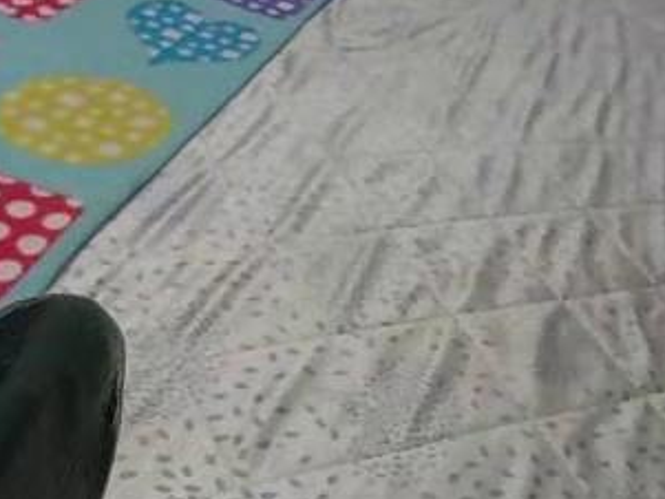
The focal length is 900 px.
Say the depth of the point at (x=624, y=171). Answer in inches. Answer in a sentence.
The point at (x=624, y=171) is at a depth of 32.7 in.
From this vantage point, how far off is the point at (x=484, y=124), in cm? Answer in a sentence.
From where the picture was taken, the point at (x=484, y=124) is about 83.9 cm away.
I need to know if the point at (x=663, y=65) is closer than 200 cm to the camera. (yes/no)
yes
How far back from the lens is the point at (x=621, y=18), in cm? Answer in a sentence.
Looking through the camera, the point at (x=621, y=18) is about 113.3 cm away.
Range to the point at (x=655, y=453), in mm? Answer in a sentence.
From where the picture was taken, the point at (x=655, y=453) is about 560 mm away.
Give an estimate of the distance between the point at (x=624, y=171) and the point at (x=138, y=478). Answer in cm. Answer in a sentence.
The point at (x=624, y=171) and the point at (x=138, y=478) sit about 55.1 cm from each other.
